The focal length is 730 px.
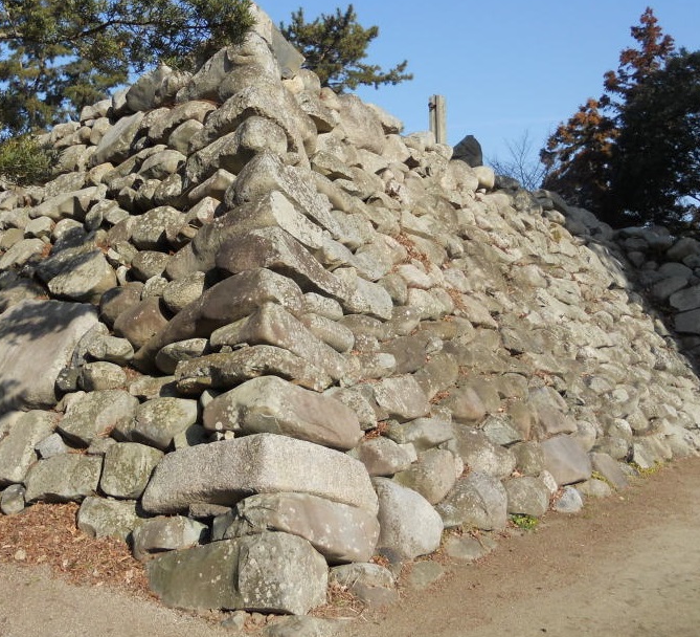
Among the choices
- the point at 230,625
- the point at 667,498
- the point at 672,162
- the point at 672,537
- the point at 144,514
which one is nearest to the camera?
the point at 230,625

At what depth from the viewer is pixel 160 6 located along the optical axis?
271 inches

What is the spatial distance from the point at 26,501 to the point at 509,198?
9.09m

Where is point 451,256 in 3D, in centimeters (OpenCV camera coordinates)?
(132, -81, 948)

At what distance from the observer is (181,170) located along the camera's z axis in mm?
7695

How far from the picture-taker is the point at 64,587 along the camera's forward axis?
14.9ft

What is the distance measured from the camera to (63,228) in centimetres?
837

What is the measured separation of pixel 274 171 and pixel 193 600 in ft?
11.9

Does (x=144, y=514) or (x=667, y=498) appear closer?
(x=144, y=514)

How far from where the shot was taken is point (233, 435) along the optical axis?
4870 mm

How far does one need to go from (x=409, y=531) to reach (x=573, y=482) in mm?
2794

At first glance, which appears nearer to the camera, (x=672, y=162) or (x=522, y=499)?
(x=522, y=499)

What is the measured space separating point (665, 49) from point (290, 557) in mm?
19116

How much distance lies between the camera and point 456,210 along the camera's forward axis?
10.6 meters

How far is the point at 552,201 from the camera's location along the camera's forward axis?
13.6m

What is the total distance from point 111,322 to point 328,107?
469 cm

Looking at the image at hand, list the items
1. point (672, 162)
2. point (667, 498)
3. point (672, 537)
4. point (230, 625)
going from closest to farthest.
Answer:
point (230, 625), point (672, 537), point (667, 498), point (672, 162)

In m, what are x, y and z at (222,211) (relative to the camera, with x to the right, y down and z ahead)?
(-1.19, -1.00, 6.74)

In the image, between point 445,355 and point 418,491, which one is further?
point 445,355

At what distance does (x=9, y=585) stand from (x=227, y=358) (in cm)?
197

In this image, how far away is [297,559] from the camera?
4.30m

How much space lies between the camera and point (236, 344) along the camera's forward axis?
5.34 metres

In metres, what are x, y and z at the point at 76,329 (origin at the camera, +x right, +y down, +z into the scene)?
(-2.49, 0.10, 6.62)
